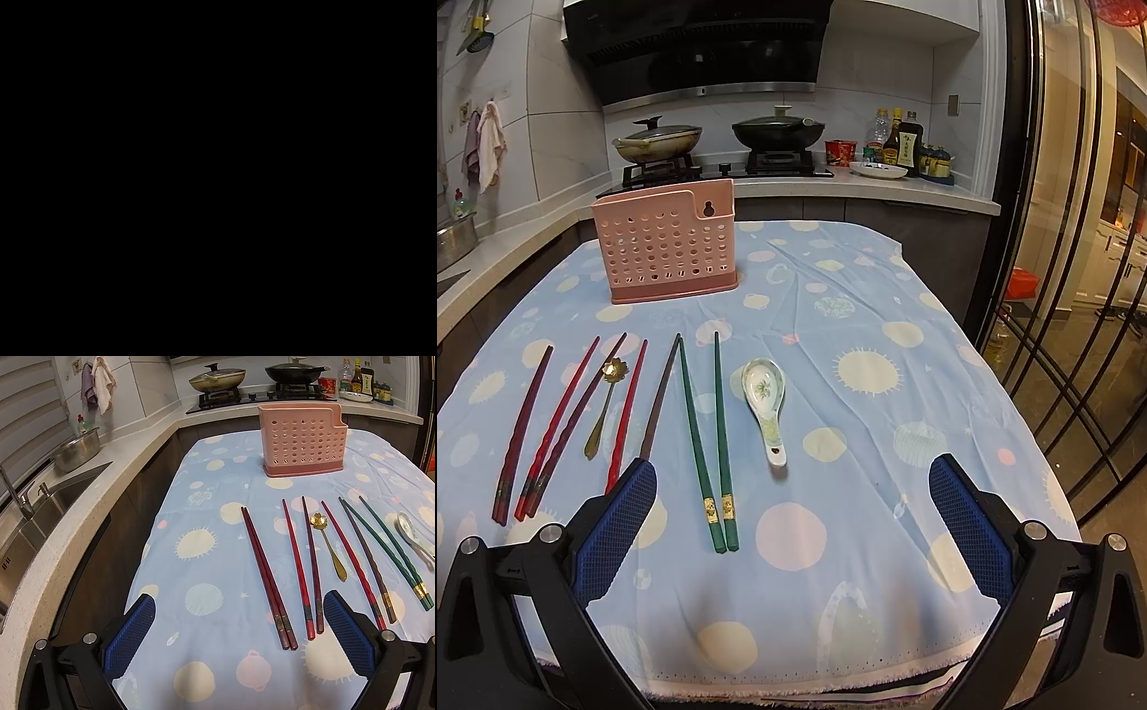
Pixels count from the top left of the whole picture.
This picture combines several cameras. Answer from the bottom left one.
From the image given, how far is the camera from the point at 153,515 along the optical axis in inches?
25.79

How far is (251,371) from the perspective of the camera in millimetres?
1060

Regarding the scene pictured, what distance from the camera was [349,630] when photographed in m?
0.07

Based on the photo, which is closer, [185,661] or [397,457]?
[185,661]

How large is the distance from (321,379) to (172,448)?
1049mm

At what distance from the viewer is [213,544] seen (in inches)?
12.13

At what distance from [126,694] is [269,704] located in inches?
6.27

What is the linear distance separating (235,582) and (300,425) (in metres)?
0.30

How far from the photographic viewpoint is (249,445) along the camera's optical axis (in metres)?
0.56

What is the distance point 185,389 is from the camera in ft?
3.92

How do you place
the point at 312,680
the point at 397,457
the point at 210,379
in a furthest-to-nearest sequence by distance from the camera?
1. the point at 210,379
2. the point at 397,457
3. the point at 312,680

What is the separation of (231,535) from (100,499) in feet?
0.96

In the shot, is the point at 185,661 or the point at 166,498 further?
the point at 166,498

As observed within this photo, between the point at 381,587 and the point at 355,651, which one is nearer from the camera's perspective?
the point at 355,651

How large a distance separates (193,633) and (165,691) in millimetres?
78

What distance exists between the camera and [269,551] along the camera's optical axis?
276mm

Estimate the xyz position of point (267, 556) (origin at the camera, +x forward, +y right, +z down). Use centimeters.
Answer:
(27.2, 6.6, 3.2)

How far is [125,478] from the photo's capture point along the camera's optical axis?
1.575ft

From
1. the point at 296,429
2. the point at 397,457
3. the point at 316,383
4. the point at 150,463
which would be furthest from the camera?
the point at 316,383

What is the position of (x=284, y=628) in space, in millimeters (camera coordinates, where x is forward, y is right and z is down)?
(195, 69, 102)

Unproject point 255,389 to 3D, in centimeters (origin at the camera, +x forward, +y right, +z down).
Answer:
(114.2, 23.5, -98.0)

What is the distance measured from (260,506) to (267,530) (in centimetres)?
6.2

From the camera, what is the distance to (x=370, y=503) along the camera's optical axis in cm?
29.7
